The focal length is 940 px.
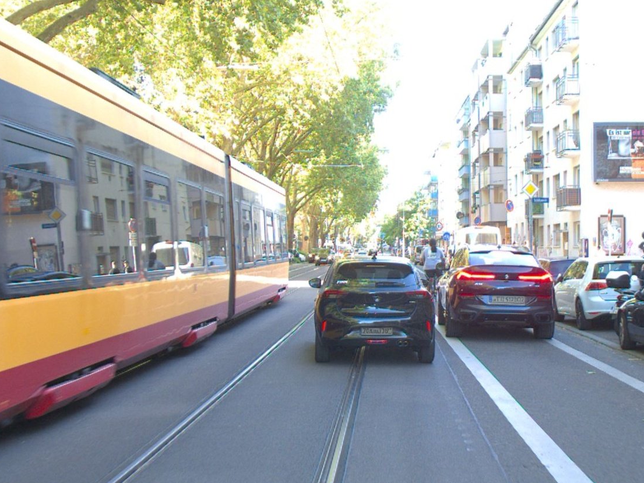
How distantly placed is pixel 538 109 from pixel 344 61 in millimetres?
17277

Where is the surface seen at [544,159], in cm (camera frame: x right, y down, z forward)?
(1382, -486, 5768)

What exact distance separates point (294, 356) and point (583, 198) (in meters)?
35.6

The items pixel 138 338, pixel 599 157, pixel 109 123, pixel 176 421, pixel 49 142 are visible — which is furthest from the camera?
pixel 599 157

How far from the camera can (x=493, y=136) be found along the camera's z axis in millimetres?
74422

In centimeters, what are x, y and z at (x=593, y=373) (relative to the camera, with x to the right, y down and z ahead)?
(356, 166, 1212)

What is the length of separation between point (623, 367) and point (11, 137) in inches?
345

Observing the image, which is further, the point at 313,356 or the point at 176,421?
the point at 313,356

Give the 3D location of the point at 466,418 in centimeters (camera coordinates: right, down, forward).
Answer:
(136, 159, 878)

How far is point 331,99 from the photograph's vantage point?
5337 centimetres

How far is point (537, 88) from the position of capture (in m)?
60.2

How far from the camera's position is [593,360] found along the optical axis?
13.6m

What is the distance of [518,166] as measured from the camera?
6752 centimetres

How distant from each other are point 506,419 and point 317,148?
7209 cm

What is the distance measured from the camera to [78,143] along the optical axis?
9.04 meters

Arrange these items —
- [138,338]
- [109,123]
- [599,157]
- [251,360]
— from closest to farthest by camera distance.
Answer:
[109,123] → [138,338] → [251,360] → [599,157]

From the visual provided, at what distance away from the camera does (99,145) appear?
961cm

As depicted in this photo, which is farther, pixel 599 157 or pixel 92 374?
pixel 599 157

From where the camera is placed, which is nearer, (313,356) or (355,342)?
(355,342)

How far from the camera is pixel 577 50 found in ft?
157

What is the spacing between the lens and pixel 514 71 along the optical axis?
68.6 meters

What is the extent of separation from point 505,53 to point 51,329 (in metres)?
70.1

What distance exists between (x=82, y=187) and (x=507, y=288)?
30.2 ft
